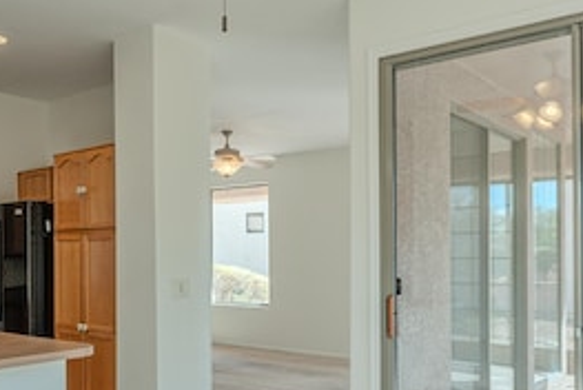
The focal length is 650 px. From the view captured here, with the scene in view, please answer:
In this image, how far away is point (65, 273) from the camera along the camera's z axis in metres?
4.70

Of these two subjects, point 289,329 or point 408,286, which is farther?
point 289,329

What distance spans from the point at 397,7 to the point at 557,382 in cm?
207

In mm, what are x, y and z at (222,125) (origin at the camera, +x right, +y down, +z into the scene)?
(-804, -765, 7316)

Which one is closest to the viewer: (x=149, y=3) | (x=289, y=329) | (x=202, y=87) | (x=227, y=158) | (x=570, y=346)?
(x=570, y=346)

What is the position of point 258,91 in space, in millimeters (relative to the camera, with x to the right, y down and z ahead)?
(-334, -913, 5968)

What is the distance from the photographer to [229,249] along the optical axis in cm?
999

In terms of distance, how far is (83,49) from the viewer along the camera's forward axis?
14.7ft

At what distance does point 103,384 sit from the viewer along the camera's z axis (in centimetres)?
442

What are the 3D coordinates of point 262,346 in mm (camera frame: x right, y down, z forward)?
(-451, 2220, 9323)

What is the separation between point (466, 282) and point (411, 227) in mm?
506

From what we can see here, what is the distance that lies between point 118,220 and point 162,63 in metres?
1.07

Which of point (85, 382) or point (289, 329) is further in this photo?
point (289, 329)

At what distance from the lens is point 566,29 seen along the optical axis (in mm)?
3279

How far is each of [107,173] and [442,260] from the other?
2303 mm

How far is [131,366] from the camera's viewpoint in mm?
4094

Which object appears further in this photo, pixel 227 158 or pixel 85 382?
pixel 227 158

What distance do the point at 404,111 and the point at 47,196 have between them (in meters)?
3.01

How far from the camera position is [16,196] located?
5.47 meters

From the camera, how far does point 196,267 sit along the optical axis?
4.34m

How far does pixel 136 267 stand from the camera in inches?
163

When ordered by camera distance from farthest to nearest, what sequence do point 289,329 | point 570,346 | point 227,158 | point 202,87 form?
point 289,329 > point 227,158 > point 202,87 > point 570,346

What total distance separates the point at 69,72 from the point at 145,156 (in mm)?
1351
